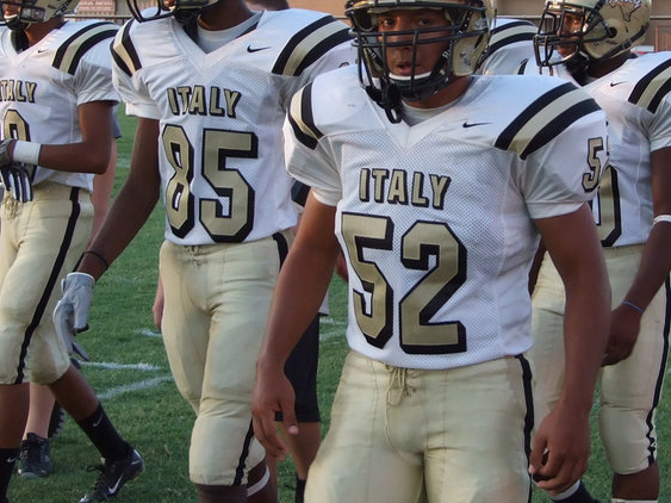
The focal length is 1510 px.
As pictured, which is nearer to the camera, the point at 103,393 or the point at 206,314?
the point at 206,314

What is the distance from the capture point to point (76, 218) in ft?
16.9

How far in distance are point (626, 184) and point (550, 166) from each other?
1.33m

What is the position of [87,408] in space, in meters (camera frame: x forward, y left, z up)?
(5.26, 0.85, -0.54)

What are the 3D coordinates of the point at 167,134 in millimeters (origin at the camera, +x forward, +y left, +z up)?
(4021, 445, 312)

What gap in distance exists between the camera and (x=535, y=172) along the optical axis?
2962 mm

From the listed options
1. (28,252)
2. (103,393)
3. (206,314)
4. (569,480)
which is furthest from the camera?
(103,393)

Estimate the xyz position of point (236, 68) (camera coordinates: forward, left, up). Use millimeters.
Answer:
(3932, 257, 477)

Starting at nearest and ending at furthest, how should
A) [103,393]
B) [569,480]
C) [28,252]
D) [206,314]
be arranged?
[569,480], [206,314], [28,252], [103,393]

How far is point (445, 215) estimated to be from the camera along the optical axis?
9.77 ft

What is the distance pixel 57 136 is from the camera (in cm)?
527

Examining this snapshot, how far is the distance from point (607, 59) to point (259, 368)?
5.49 feet

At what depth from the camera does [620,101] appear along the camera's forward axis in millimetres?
4221

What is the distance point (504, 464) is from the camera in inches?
117

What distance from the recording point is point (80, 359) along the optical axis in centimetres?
703

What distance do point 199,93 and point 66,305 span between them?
2.17 ft

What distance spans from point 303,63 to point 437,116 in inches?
37.9

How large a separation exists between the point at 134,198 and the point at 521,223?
1.46 m

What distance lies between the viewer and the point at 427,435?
3.01m

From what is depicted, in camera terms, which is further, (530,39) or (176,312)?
(530,39)

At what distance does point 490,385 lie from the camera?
3.01 meters

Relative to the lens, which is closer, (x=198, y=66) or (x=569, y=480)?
(x=569, y=480)

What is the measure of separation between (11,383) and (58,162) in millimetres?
751
